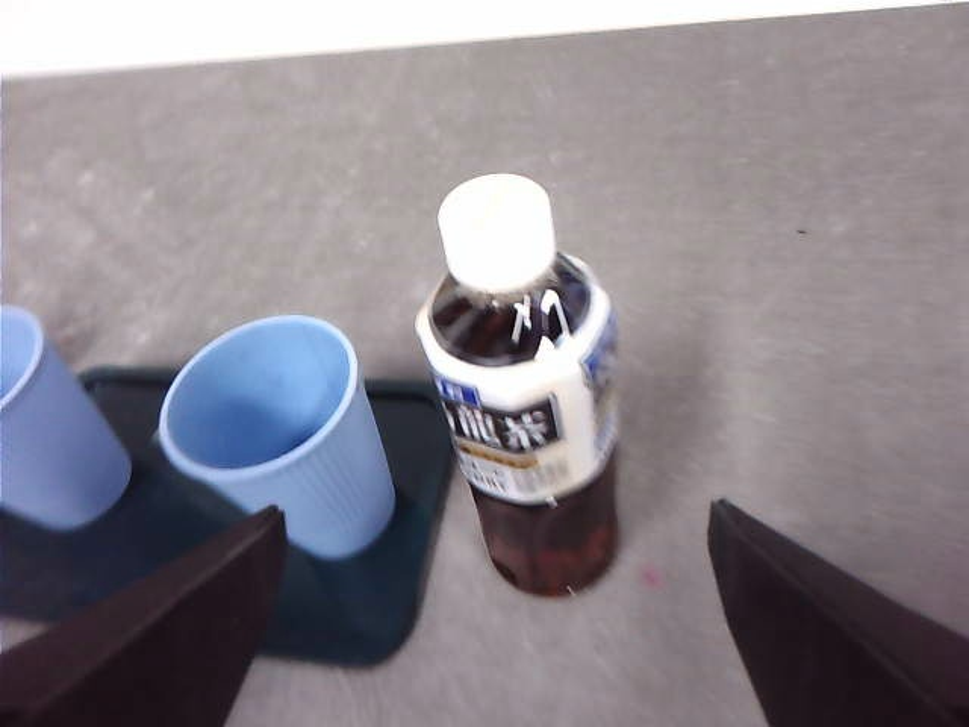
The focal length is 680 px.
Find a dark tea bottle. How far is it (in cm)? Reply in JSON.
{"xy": [517, 329], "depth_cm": 19.2}
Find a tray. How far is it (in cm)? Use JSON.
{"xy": [344, 612], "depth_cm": 32.4}
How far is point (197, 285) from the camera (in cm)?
48.8
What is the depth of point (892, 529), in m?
0.32
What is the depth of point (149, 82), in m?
0.69
